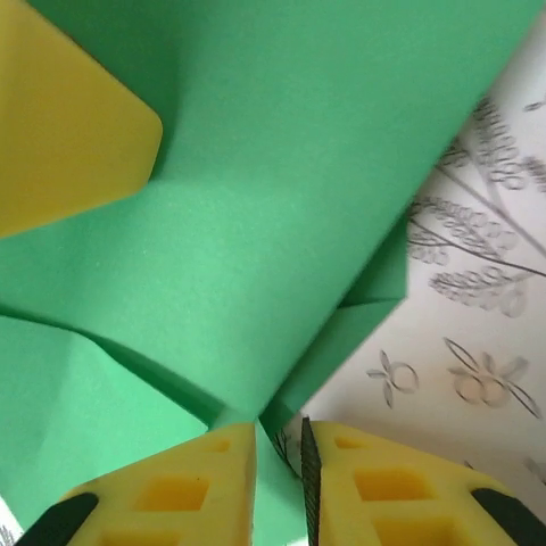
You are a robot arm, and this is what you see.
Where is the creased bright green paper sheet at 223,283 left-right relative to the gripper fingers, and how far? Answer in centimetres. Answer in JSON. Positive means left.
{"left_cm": 1.2}
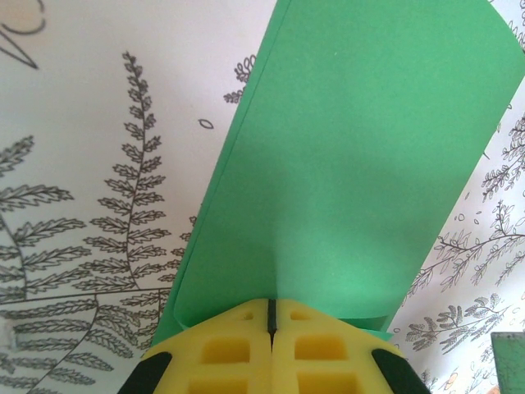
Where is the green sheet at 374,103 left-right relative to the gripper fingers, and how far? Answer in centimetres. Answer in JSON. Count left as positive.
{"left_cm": -2.7}
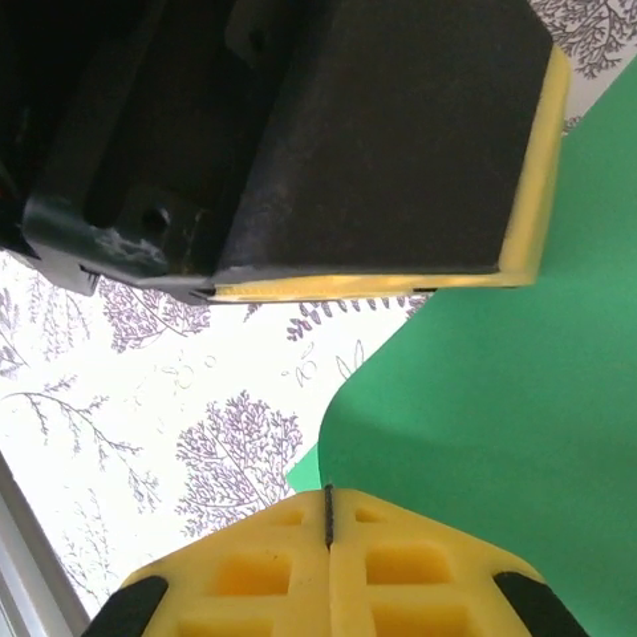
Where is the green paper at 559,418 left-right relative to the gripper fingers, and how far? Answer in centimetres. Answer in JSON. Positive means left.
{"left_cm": -6.0}
